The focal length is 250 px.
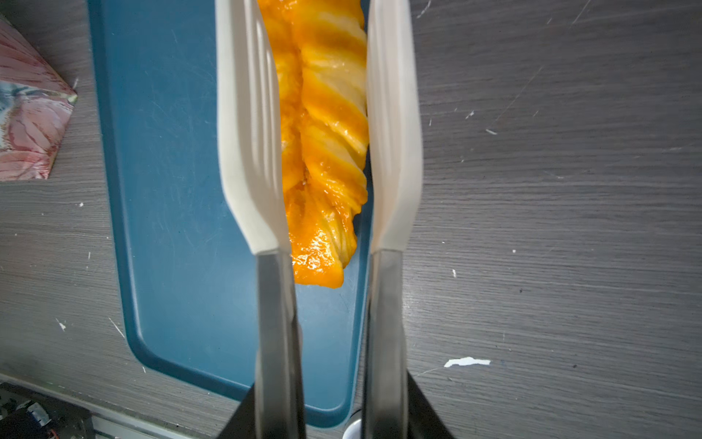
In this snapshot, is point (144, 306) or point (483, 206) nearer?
point (483, 206)

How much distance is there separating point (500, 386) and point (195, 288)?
0.285m

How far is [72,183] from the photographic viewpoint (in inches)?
10.94

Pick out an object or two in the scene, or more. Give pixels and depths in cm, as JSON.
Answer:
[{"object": "long braided loaf", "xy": [330, 132], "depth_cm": 15.7}, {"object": "blue tray", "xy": [171, 190], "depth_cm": 23.5}]

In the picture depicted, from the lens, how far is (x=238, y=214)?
0.201ft

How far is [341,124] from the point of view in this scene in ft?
0.498

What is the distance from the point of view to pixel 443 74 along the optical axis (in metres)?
0.168

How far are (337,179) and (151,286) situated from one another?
24.8 centimetres

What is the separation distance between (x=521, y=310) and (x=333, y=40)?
0.710 ft

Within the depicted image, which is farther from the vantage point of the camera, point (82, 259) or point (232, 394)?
point (82, 259)

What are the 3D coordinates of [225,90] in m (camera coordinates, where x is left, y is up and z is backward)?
(0.027, 0.030, -0.060)

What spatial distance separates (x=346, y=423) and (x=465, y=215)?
0.670 ft

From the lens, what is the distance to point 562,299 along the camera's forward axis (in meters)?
0.173

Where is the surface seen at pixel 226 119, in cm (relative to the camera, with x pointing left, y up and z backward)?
(2.6, 2.3, -6.0)

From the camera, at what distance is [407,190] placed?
0.208 feet

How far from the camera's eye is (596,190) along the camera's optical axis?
15.7 centimetres

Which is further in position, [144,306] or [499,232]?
[144,306]

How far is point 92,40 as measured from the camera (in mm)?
221
